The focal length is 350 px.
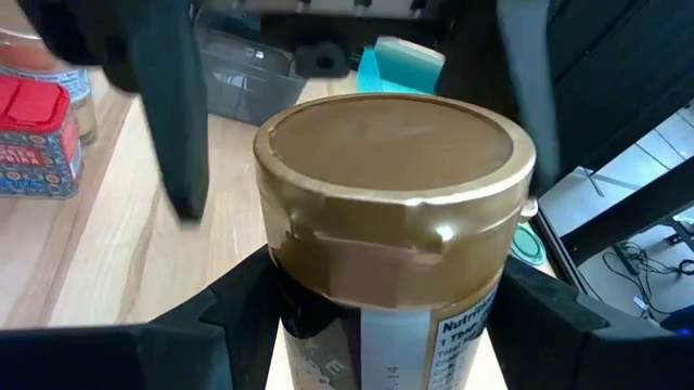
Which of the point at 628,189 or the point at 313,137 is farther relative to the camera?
the point at 628,189

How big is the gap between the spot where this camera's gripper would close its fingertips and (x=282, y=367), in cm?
21.0

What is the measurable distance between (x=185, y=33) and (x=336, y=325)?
0.239 ft

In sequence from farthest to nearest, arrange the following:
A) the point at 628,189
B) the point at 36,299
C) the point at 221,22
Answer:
the point at 628,189, the point at 221,22, the point at 36,299

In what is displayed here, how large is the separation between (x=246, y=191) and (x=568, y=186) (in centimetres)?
257.7

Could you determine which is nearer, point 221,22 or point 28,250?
point 28,250

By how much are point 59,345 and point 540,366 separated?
8.1 centimetres

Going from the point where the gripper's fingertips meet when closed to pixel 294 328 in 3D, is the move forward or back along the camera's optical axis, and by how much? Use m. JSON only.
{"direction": "back", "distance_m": 0.028}

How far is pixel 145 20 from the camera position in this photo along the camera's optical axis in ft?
0.25

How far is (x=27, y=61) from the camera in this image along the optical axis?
23.9 cm

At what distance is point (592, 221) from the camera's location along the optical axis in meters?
1.61

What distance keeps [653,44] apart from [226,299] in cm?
192.6

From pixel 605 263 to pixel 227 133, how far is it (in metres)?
2.47

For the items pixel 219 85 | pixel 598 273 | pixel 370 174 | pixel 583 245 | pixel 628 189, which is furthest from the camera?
pixel 628 189

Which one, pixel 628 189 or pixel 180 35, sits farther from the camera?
pixel 628 189

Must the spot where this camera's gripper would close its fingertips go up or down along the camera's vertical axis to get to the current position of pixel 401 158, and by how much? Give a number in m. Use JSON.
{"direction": "up", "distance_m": 0.026}

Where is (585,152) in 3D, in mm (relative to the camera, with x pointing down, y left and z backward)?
(-230, -1215, -1790)

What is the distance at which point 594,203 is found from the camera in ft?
7.80

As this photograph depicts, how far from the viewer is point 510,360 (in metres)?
0.08

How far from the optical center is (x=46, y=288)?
0.797 feet

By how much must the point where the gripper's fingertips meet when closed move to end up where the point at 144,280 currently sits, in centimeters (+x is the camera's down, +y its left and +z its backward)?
(4.6, 16.8, -16.2)

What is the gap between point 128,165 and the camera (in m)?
0.33

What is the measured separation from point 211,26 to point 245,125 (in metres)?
0.17

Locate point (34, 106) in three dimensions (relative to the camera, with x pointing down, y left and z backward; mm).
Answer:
(-60, 209, -232)

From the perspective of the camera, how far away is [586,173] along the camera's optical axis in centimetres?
259.0

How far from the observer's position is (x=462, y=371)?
3.32 inches

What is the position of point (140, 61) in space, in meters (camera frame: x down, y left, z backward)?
(-0.029, 0.044, -0.075)
